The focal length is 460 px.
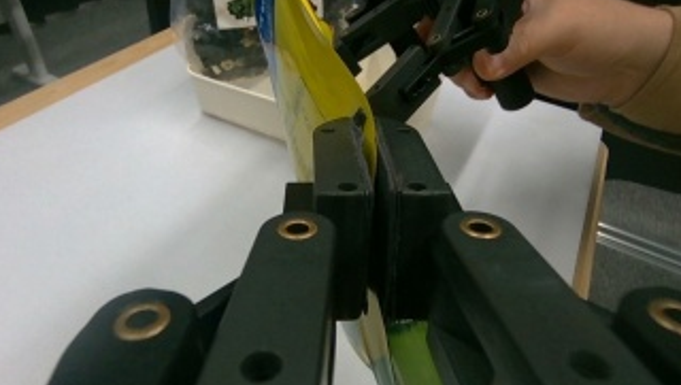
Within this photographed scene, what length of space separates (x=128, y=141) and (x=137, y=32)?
197.3cm

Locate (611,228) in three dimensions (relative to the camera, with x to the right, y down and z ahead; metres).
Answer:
(0.770, 0.102, 1.324)

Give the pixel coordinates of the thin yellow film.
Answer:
[307, 52]

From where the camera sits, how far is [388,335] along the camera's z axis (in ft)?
0.338

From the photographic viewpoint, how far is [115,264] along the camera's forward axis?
0.322 m

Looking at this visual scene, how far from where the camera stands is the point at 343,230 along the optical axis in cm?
8.6

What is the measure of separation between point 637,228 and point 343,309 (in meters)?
1.502

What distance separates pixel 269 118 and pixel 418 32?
18.0 centimetres

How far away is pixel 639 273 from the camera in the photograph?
1206 millimetres

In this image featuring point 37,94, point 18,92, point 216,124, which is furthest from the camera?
point 18,92

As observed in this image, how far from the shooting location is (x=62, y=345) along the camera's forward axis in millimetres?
275

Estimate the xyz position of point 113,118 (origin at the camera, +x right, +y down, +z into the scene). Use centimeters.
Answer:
(-22.8, -7.5, 45.7)

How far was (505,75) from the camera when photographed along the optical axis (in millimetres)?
268

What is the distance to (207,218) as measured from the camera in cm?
36.2

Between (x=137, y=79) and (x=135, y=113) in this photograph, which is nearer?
(x=135, y=113)

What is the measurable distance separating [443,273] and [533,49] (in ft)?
0.732

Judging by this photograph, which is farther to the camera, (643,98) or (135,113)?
(135,113)

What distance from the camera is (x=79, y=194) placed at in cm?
37.2
